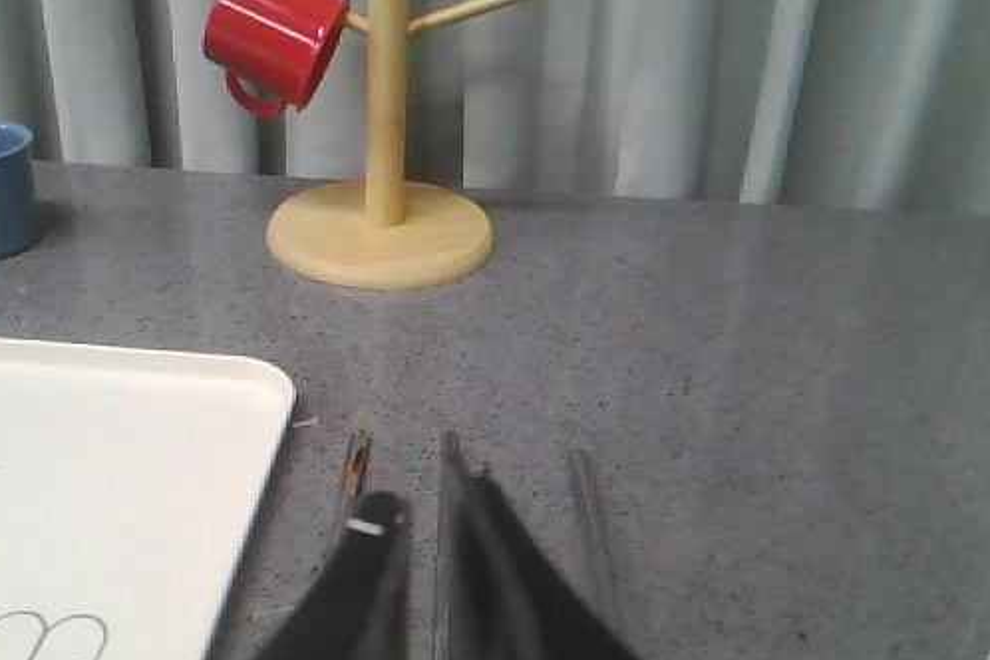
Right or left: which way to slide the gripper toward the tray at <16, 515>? To bring the tool in line with the tray at <16, 515>, nudge it left.
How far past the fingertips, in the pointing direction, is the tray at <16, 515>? To be level with the tray at <16, 515>, the gripper must still advance 0.243 m.
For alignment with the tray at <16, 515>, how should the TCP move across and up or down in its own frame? The sideways and vertical offset from the gripper's axis to the tray at <16, 515> is 0.166 m to the left and 0.154 m down.
